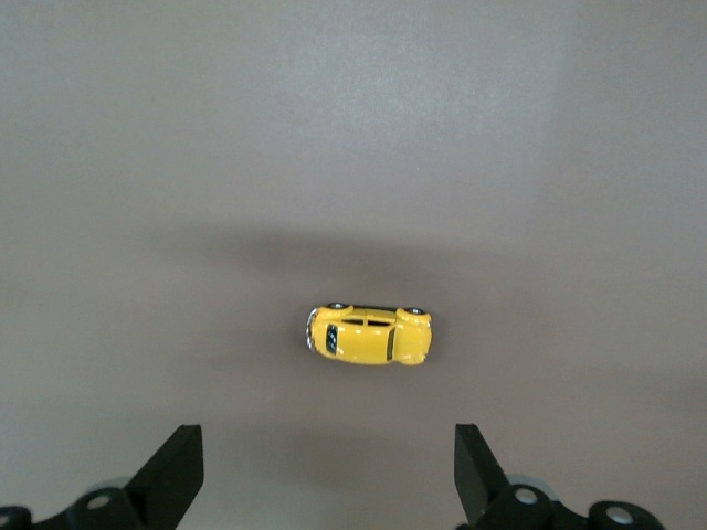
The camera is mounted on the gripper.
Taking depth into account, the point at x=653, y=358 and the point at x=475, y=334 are 16.9 cm apart.
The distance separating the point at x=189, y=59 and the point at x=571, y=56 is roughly 30.0 cm.
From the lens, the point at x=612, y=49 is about 33.0 cm away.
